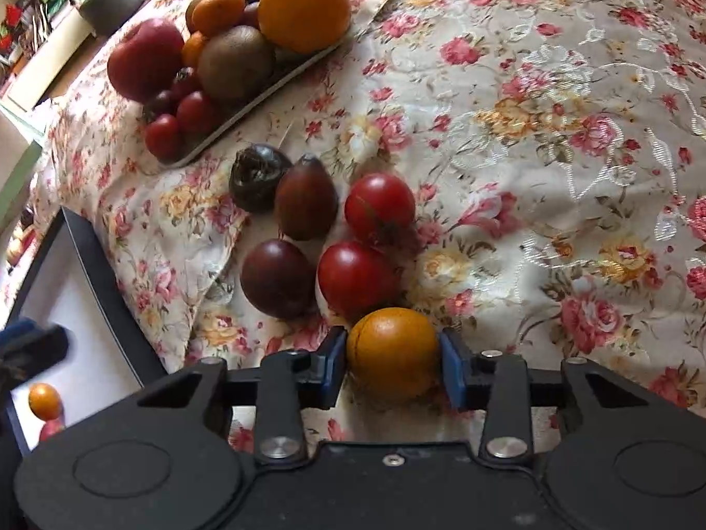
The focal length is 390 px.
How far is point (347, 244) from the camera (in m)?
0.17
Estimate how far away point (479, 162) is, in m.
0.18
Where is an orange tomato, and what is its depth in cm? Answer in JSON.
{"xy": [393, 351], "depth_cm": 12.3}
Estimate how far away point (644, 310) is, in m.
0.14
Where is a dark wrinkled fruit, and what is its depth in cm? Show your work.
Pixel: (257, 176)
Edges: (242, 208), (271, 145)
Apparent size = √((271 − 242)² + (208 − 145)²) = 69 px
Actual size ≈ 3.9 cm
Distance from the camera = focal length × actual size / apparent size = 390 × 3.9 / 69 = 22.0 cm
